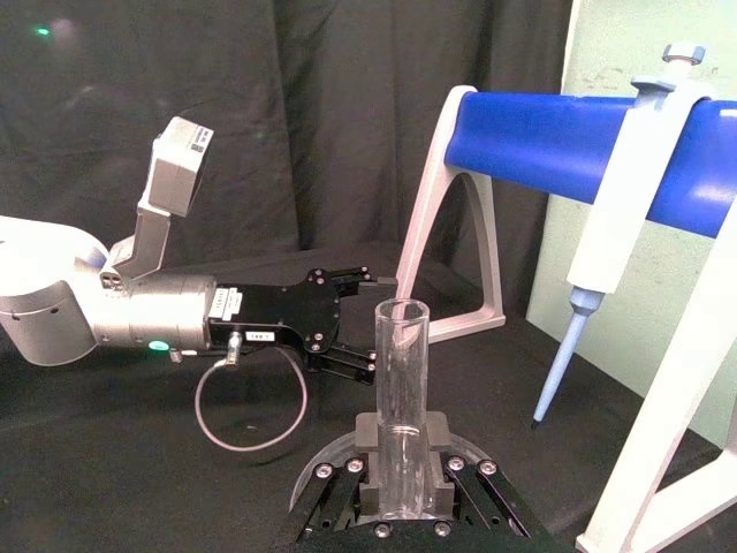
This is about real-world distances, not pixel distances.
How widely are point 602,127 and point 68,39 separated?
65.1 centimetres

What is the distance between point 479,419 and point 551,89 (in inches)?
25.07

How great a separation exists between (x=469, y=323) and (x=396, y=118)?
393 mm

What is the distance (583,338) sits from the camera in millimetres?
865

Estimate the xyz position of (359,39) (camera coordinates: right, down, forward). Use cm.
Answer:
(-1.2, -36.6, 69.3)

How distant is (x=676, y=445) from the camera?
250 millimetres

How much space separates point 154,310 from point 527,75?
72.7cm

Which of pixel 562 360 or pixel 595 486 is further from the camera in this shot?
pixel 595 486

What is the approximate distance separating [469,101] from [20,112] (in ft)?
1.939

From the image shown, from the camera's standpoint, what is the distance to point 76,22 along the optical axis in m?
0.580

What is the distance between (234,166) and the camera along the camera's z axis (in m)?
0.705

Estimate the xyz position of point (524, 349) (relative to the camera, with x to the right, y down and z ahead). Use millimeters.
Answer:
(177, 81, 509)

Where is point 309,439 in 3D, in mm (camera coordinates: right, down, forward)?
(-49, 136, 381)

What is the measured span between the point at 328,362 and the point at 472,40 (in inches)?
25.01

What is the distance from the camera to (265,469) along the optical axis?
13.84 inches

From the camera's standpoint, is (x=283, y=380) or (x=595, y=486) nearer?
(x=595, y=486)

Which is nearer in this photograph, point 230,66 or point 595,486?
point 595,486

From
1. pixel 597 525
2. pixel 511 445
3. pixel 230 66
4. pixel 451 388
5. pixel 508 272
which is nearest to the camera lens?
pixel 597 525

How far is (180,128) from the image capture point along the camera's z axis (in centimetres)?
25.2

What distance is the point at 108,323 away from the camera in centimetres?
31.7

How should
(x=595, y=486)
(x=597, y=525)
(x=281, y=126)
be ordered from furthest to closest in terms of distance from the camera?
(x=281, y=126), (x=595, y=486), (x=597, y=525)

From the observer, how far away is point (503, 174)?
374 mm

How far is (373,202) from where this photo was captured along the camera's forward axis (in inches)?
32.02
